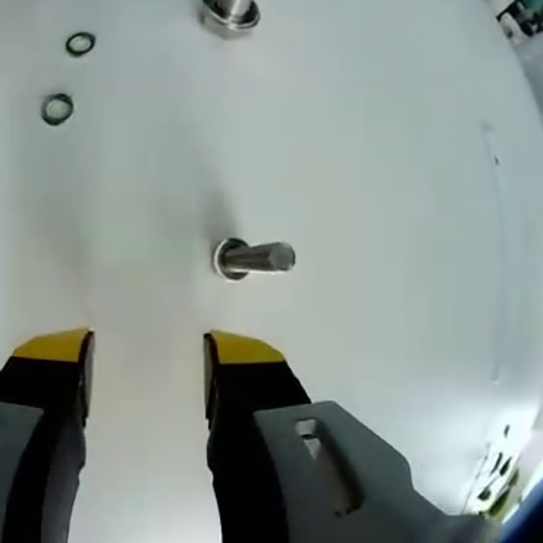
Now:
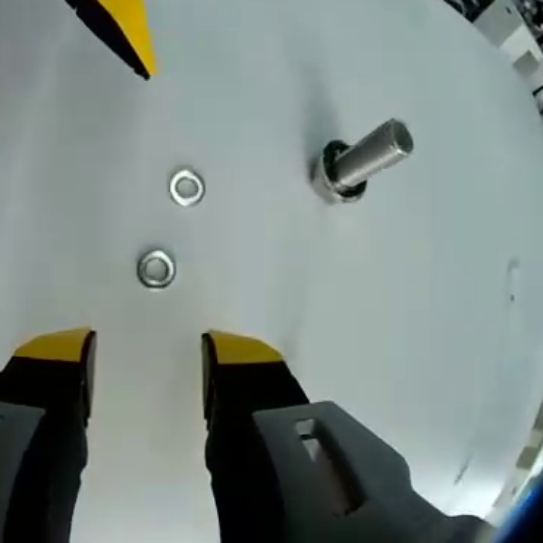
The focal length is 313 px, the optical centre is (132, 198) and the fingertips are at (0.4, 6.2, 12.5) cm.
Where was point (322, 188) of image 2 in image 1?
[214, 25]
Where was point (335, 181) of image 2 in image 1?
[226, 15]
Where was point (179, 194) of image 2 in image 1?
[76, 48]
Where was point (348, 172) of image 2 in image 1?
[232, 1]
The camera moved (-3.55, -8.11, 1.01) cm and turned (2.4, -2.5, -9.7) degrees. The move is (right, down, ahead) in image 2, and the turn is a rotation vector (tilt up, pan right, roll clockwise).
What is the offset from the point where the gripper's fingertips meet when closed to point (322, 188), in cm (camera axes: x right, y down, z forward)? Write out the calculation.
Same point in image 1: (214, 25)
Lens distortion: too large to triangulate
Estimated depth: about 15.5 cm
Right of the camera: about 10.8 cm
Down from the camera: about -0.6 cm
Offset = (right, down, depth) - fingertips = (10.8, -0.6, 15.5) - (0.4, 6.2, 12.5) = (10.4, -6.8, 3.0) cm
Between the fingers? no
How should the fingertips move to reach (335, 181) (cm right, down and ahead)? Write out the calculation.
Same point in image 1: (226, 15)
Lens distortion: too large to triangulate
Estimated depth: about 14.6 cm
Right of the camera: about 11.1 cm
Down from the camera: about -1.0 cm
Offset = (right, down, depth) - fingertips = (11.1, -1.0, 14.6) - (0.4, 6.2, 12.5) = (10.7, -7.2, 2.1) cm
Between the fingers? no
